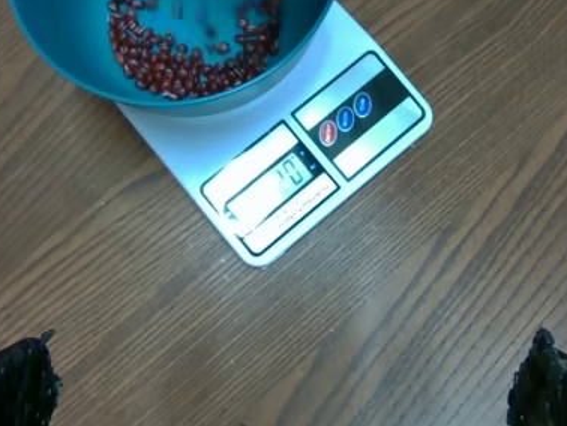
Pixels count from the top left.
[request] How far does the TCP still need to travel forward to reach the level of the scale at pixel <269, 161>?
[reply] 8.2 inches ahead.
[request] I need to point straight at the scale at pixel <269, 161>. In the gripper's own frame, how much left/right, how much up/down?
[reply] The gripper should go 0.6 inches left and 1.6 inches down.
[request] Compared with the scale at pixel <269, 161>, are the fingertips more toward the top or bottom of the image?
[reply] The fingertips are nearer the bottom of the image than the scale at pixel <269, 161>.
